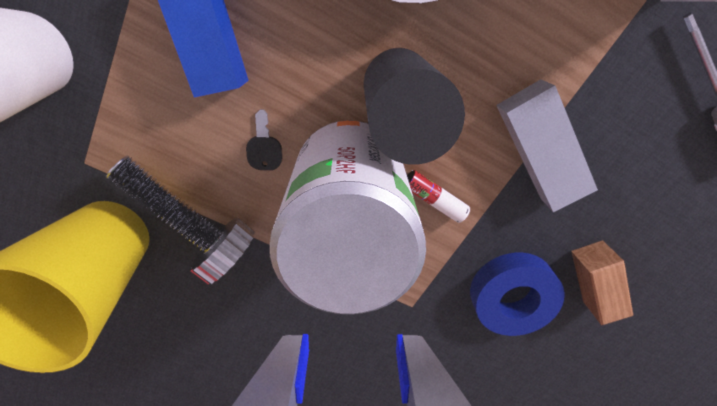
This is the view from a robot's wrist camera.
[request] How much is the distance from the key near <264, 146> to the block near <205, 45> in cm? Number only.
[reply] 7
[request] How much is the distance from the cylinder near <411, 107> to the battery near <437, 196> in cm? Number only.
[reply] 11
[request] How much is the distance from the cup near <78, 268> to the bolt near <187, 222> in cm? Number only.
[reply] 7
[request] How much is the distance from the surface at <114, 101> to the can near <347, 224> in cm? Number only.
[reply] 19
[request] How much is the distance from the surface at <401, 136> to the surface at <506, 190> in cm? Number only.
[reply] 14
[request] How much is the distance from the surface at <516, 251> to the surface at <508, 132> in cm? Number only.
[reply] 10
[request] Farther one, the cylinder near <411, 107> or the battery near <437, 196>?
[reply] battery
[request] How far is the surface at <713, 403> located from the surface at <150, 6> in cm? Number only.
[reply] 58
